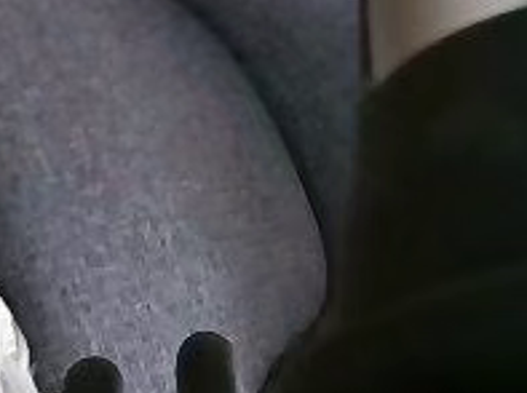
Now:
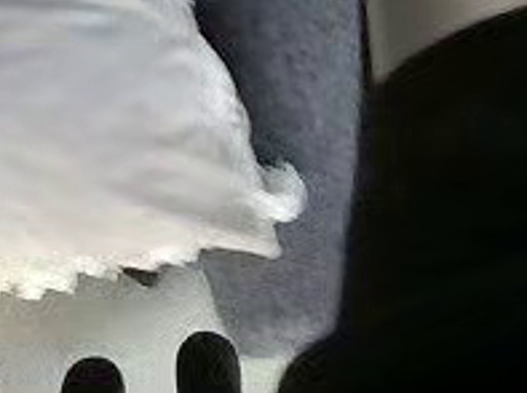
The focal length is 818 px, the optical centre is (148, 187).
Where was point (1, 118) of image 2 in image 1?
out of view
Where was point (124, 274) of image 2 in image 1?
out of view
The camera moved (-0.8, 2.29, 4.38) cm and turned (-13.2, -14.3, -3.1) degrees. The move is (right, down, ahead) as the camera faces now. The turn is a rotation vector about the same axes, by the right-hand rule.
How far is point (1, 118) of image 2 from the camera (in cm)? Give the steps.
In image 1: out of view, so can't triangulate
Depth ≈ 51.6 cm
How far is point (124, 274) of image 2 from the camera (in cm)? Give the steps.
In image 1: out of view, so can't triangulate
Depth ≈ 87.0 cm
